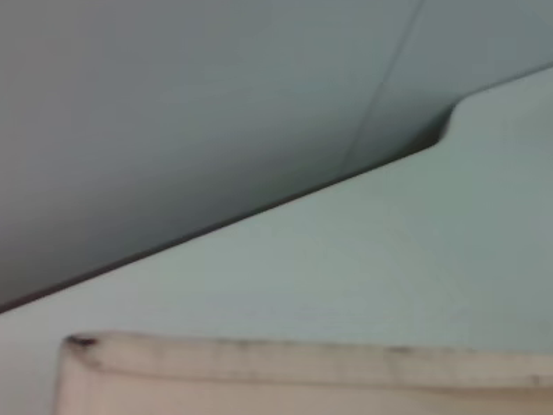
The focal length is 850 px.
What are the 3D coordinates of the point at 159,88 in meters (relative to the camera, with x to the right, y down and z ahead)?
(-0.048, -0.049, 0.349)

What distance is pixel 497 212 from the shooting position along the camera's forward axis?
0.462m

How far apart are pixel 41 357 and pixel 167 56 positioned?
128 millimetres

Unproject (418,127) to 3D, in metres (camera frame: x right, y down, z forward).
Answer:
(0.086, -0.049, 0.514)

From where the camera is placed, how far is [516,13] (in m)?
0.472

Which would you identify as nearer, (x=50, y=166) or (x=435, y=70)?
(x=50, y=166)

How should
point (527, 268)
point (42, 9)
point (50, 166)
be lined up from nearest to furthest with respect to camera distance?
point (42, 9) → point (50, 166) → point (527, 268)

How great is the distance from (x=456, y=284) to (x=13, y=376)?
21.0 cm

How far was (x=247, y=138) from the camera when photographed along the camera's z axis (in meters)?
0.416

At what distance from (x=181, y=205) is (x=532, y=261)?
0.184 m

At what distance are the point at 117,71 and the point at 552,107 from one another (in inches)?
12.88

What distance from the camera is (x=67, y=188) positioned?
0.367 m

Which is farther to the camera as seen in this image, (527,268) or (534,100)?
(534,100)

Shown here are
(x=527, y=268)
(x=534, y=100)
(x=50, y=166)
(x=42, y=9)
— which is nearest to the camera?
(x=42, y=9)

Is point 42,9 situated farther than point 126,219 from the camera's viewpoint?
No

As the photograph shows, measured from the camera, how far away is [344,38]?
1.275 ft

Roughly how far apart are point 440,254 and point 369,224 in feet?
0.127

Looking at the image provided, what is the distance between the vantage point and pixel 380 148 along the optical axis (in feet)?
1.656

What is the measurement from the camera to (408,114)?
1.617 feet

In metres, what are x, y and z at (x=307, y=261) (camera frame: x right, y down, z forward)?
(0.014, 0.025, 0.400)

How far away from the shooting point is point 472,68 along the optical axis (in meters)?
0.494

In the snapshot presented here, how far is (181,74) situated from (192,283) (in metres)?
0.091

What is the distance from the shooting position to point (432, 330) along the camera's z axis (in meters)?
0.393
